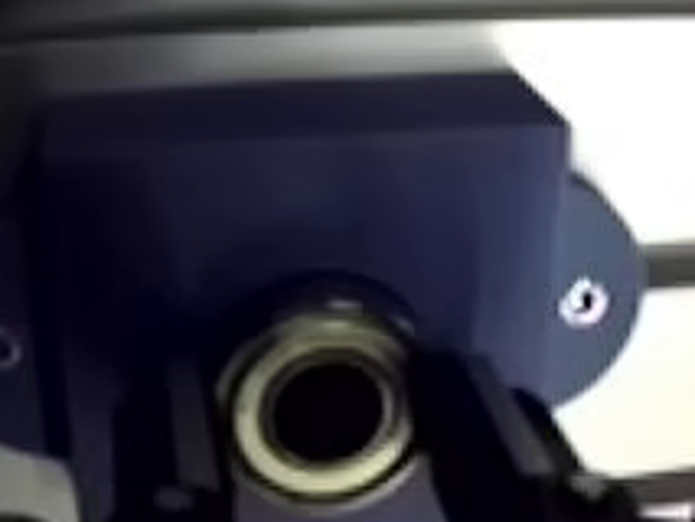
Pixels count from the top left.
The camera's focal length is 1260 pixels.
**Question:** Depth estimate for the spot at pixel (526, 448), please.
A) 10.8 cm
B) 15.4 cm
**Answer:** B

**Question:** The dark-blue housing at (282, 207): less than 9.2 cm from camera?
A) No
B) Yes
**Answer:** A

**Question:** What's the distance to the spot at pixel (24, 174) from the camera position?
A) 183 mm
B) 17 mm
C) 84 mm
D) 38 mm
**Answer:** A

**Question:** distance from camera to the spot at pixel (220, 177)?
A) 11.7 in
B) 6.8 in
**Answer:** B

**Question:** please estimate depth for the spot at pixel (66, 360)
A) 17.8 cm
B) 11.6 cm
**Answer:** A

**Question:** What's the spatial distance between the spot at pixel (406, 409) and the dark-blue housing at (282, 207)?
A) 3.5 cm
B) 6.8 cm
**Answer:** A

